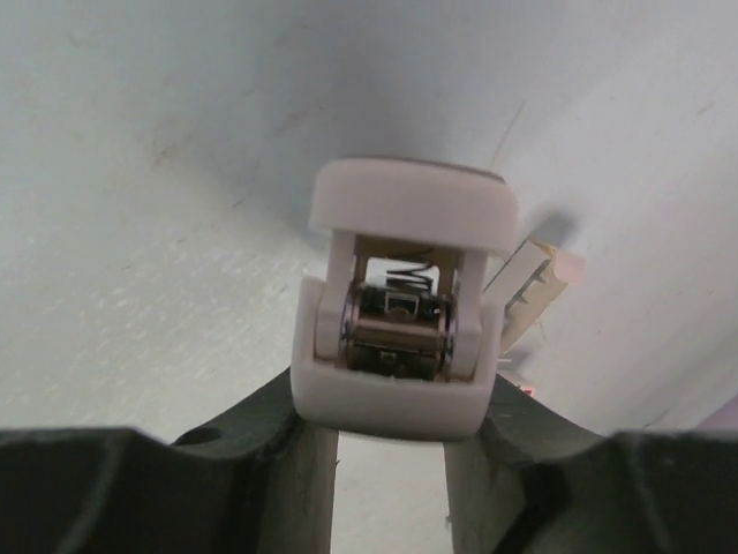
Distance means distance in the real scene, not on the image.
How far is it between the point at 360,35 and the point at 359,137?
2.7 centimetres

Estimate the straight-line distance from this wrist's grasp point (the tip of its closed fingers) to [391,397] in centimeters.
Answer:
7.4

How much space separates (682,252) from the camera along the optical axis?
0.974 feet

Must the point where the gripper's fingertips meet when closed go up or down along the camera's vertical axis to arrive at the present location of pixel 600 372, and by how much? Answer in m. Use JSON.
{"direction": "down", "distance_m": 0.056}

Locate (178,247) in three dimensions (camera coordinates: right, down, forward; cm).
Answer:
(-5.1, -0.8, 13.6)

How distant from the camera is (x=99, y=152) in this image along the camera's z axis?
0.367ft

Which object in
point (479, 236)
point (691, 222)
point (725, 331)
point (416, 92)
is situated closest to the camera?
point (479, 236)

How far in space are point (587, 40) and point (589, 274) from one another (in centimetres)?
13.8

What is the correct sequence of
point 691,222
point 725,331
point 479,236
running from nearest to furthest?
point 479,236, point 691,222, point 725,331

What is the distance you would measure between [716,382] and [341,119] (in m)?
0.73

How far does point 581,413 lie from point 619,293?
6.85 inches

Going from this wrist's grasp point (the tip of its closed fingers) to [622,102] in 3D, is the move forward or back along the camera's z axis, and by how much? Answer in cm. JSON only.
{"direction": "forward", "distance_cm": 3.0}

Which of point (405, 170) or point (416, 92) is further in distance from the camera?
point (416, 92)

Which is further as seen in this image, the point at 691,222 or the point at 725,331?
the point at 725,331

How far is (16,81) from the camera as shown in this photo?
9.7 cm

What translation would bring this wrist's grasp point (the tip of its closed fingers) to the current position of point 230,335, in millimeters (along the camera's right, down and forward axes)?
(-52, 1, 17)

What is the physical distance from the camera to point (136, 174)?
0.12 metres

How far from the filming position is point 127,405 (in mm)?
167

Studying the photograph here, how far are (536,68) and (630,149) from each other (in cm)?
7.7

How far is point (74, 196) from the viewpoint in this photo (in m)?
0.12

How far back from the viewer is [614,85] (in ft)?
0.56

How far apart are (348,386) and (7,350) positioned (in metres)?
0.11

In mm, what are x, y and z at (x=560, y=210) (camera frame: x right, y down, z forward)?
(82, -28, 207)

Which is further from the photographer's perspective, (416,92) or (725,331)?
(725,331)

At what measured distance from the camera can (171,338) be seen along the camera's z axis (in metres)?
0.16

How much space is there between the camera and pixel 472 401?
76mm

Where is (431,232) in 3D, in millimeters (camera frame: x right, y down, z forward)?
(9, -6, 69)
